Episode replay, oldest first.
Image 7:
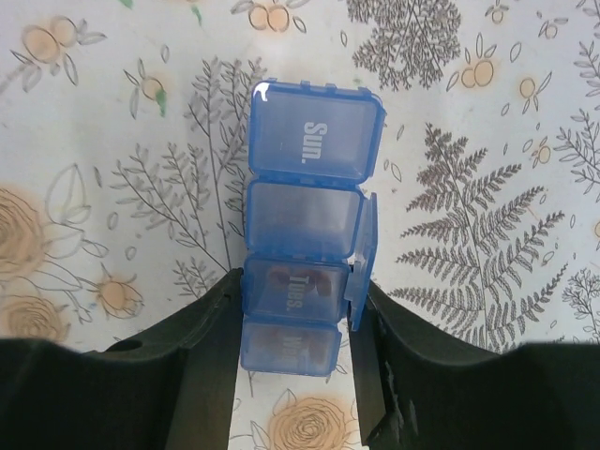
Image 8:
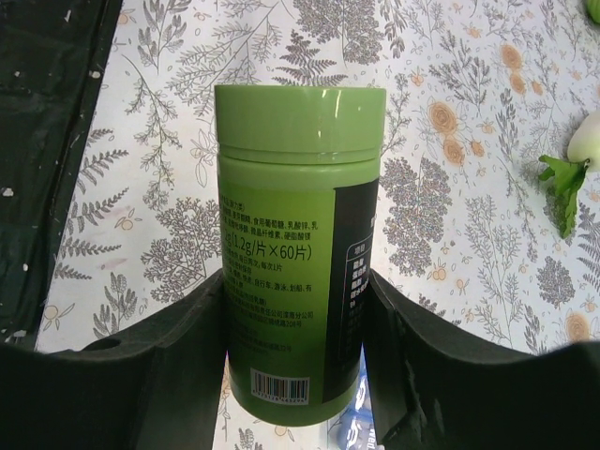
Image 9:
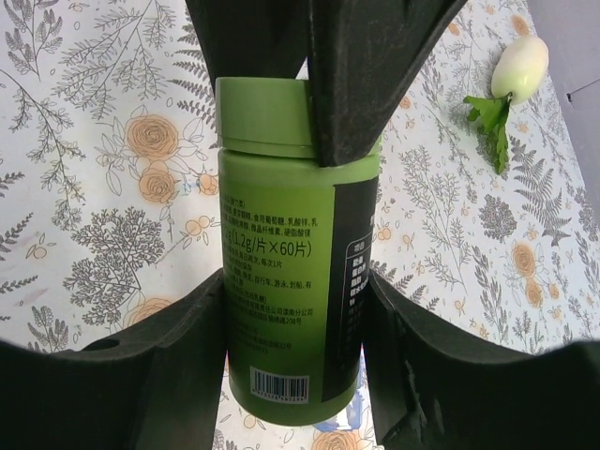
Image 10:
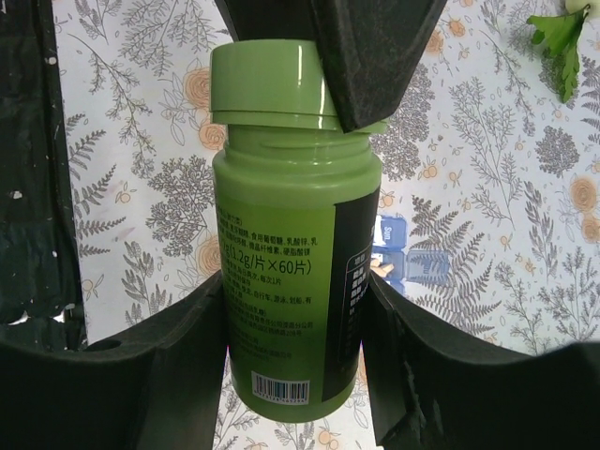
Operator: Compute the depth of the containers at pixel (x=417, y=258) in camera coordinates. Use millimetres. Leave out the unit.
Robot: 354
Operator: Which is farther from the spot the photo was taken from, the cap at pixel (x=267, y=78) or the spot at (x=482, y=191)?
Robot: spot at (x=482, y=191)
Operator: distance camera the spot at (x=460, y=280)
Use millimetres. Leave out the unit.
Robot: 366
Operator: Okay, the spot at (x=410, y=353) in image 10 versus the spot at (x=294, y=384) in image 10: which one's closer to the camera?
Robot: spot at (x=410, y=353) in image 10
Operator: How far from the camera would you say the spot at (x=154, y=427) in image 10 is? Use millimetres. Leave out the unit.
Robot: 70
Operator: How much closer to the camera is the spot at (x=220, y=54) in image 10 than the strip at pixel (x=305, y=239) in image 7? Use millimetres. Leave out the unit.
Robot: 40
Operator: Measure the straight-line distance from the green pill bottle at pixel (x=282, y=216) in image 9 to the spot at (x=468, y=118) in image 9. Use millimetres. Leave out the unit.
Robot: 437
